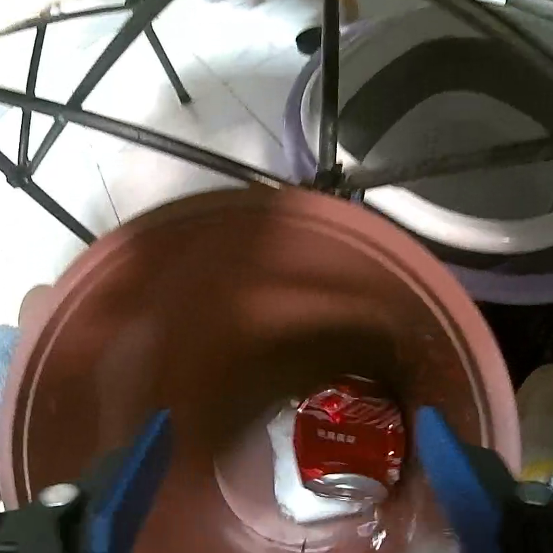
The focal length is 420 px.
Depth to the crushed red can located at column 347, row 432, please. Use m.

0.320 m

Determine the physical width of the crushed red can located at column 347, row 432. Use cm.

9.0 cm

